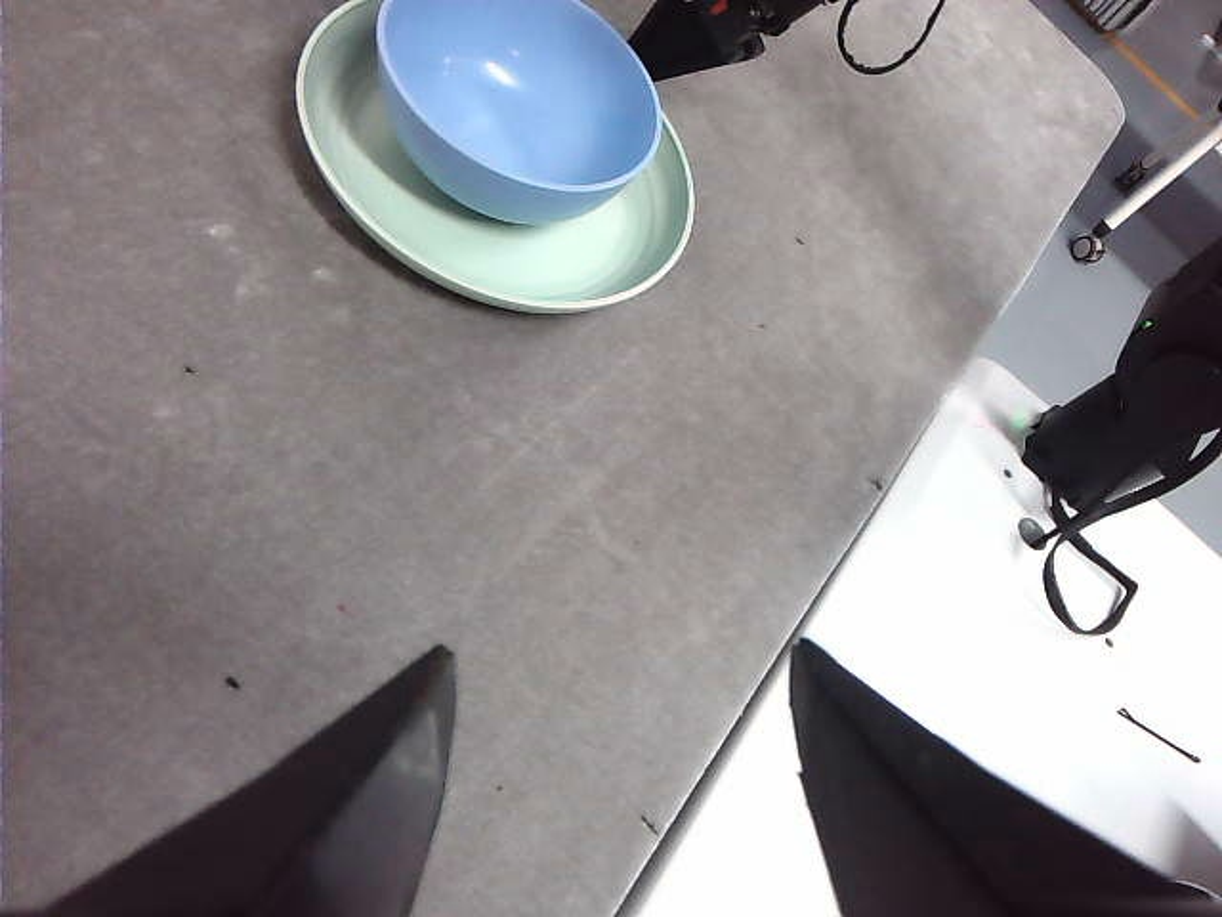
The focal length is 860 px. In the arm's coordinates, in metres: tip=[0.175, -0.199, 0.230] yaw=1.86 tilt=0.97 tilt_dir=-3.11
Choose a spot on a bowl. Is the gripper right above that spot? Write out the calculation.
Bowl: at (516, 96)
Spot straight below the gripper: (407, 870)
Error right in the image ≈ 0.003 m
Error up in the image ≈ 0.372 m
Image right, in the arm's axes = (cos(yaw), sin(yaw)) = (cos(1.86), sin(1.86)) = (-0.285, 0.958)
Image up, in the arm's axes = (-sin(yaw), cos(yaw)) = (-0.958, -0.285)
Move = error right × image right + error up × image up = 0.003 × (-0.285, 0.958) + 0.372 × (-0.958, -0.285) = (-0.357, -0.103) m
Target = tip + move = (0.175, -0.199) + (-0.357, -0.103) = (-0.182, -0.302) m
Distance to move = √((-0.357)² + (-0.103)²) = 0.372 m
Lined up (within 0.02 m)? 0.372 ≥ 0.02, so no
